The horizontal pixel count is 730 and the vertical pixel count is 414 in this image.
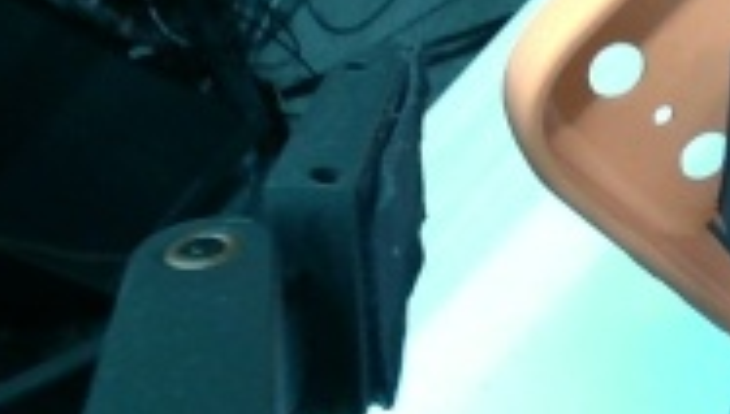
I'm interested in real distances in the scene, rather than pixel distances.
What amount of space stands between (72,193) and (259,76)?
417 millimetres

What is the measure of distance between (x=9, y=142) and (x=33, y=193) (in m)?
0.087

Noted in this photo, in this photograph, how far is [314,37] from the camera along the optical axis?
5.282ft

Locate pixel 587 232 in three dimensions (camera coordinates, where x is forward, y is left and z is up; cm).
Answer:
(26.3, -7.0, -0.8)

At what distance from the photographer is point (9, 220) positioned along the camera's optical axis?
1.331m

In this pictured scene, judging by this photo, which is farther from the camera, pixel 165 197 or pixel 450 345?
pixel 165 197

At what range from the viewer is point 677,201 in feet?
0.366

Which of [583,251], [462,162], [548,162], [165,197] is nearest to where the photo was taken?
[548,162]

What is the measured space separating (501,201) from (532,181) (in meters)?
0.015

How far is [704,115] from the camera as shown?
0.106 meters

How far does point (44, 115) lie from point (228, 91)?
0.315m

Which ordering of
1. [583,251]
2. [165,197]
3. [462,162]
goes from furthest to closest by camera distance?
[165,197] > [462,162] > [583,251]

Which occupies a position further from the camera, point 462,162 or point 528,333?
point 462,162

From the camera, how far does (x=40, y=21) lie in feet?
4.150

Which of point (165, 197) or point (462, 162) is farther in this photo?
point (165, 197)

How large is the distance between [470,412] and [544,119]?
189 millimetres

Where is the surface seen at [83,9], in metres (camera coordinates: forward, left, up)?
(1.598, 0.492, 0.357)

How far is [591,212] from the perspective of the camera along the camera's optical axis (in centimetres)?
10.4

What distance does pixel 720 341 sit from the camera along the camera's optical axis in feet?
0.718

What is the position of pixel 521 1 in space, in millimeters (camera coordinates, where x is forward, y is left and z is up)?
(1256, -238, 313)

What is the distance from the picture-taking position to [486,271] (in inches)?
11.31

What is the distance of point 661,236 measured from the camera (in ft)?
0.361

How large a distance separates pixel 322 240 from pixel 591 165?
0.044 meters
